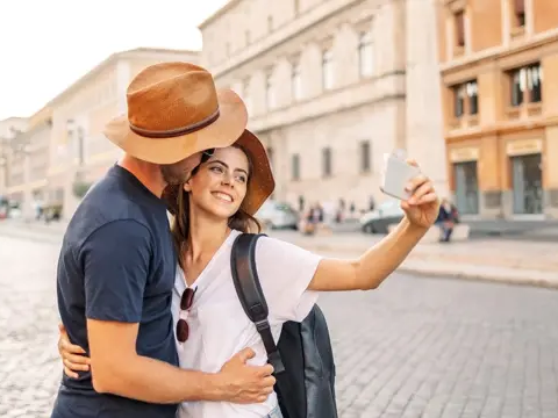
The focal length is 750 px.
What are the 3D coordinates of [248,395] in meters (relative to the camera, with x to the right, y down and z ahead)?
(-0.08, 0.48, 1.93)

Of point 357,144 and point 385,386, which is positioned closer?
point 385,386

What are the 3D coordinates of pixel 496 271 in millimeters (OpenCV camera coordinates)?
(3846, 1097, 13366)

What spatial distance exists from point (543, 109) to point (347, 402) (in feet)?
86.4

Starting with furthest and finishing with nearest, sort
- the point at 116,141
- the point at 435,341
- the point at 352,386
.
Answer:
1. the point at 435,341
2. the point at 352,386
3. the point at 116,141

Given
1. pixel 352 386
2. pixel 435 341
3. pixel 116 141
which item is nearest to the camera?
pixel 116 141

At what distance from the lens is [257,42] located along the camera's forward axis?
157 ft

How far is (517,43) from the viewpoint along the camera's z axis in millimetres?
29993

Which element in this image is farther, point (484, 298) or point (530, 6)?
point (530, 6)

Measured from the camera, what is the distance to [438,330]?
8.11 metres

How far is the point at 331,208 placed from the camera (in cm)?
3792

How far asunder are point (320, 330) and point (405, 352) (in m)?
4.97

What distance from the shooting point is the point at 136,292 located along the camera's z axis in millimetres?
1688

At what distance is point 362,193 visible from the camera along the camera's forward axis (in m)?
36.4

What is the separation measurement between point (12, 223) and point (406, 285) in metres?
61.3

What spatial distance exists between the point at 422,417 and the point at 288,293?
3.09 meters

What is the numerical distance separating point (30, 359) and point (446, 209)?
16686mm

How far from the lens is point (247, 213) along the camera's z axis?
2.36 metres

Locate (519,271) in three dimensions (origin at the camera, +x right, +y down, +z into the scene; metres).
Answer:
(4.19, 1.09, 13.24)

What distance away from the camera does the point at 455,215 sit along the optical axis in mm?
23133

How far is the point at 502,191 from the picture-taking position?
30.9 metres

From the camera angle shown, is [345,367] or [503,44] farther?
[503,44]

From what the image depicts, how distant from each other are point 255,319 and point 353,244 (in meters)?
19.7
